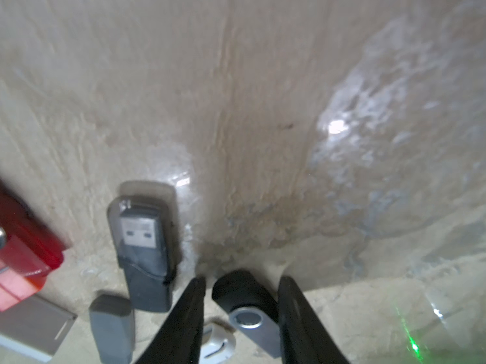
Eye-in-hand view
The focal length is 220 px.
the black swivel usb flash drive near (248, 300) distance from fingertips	0.5 cm.
